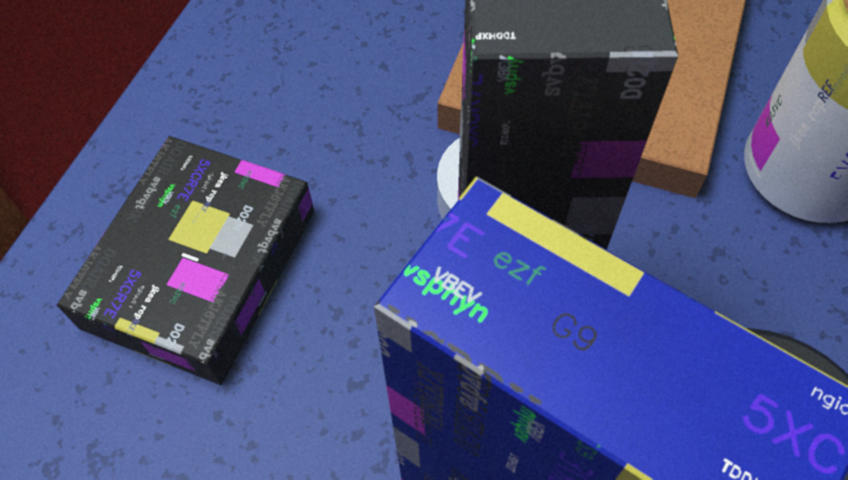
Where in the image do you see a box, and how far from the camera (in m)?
(563,102), 0.193 m

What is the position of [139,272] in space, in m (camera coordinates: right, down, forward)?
(-0.115, 0.013, 0.340)

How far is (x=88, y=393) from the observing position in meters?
0.343

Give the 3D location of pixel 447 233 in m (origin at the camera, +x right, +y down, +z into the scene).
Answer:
(0.005, -0.001, 0.177)

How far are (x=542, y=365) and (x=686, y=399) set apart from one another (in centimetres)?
2.8

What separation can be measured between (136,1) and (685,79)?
1300 mm

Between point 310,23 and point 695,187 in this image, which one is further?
point 310,23

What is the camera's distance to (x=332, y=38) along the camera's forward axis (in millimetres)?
434

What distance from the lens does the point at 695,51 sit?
399 millimetres

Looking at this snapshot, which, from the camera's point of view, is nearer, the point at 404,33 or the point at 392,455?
the point at 392,455

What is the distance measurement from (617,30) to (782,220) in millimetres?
231

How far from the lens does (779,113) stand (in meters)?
0.347

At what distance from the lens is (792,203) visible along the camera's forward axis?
36.6cm

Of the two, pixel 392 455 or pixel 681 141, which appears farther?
pixel 681 141

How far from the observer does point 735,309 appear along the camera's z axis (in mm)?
357

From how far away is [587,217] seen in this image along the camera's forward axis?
0.239 m

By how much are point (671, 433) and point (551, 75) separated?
0.080 m

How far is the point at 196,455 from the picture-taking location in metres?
0.330
